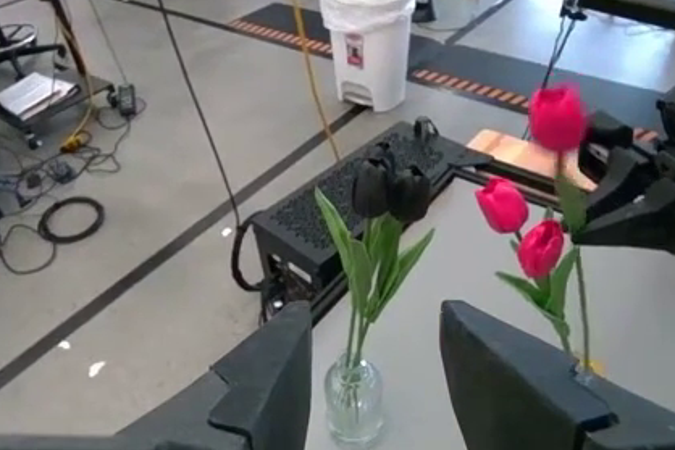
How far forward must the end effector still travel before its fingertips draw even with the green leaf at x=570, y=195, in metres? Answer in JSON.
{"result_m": 0.293}
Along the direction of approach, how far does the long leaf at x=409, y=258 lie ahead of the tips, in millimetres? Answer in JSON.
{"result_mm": 341}
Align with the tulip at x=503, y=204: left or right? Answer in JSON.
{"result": "right"}
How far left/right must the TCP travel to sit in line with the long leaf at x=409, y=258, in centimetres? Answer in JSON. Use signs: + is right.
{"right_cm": 6.3}
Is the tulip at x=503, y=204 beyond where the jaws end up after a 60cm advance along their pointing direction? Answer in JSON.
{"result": false}
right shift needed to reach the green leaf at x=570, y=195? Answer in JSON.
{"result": true}
